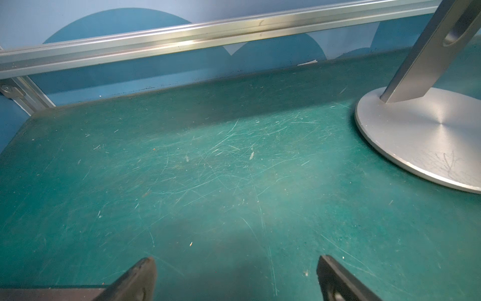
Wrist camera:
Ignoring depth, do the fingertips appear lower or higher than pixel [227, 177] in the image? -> lower
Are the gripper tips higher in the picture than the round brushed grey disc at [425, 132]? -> nope
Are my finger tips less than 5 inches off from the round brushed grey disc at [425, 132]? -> nope
